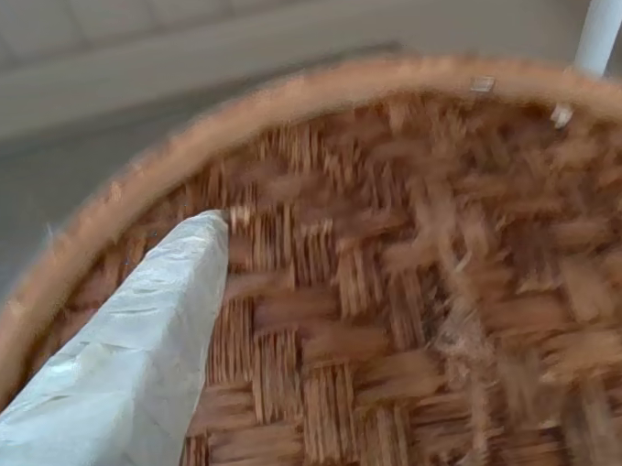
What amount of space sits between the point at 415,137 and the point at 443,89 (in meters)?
0.027

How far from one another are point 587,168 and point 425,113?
0.061 m

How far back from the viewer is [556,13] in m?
0.599

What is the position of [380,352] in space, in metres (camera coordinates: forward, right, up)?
(0.158, 0.019, -0.032)

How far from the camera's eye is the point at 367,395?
0.152m

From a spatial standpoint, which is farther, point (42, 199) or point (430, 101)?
point (42, 199)

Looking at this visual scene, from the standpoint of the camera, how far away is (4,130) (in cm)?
64.3

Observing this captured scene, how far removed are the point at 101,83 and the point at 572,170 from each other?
566 millimetres

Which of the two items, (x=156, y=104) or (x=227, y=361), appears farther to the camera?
(x=156, y=104)

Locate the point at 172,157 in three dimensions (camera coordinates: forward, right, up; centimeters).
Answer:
(21.6, -4.7, 2.6)

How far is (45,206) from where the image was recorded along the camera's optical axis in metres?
0.596

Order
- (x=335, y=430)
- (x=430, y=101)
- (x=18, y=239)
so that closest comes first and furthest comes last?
(x=335, y=430)
(x=430, y=101)
(x=18, y=239)

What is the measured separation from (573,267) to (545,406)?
0.045 metres

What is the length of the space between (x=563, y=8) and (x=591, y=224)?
52.0cm

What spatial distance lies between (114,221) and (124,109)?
18.06 inches

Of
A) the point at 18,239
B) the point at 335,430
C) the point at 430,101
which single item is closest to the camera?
the point at 335,430

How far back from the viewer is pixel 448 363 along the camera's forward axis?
153 mm

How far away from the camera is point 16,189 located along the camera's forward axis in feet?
2.005

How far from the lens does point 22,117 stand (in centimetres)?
64.7

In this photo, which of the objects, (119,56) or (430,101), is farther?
(119,56)

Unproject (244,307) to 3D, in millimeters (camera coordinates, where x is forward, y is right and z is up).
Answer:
(175, -19, -22)

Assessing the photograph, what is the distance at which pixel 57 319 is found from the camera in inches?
7.55

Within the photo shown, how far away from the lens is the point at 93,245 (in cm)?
20.2
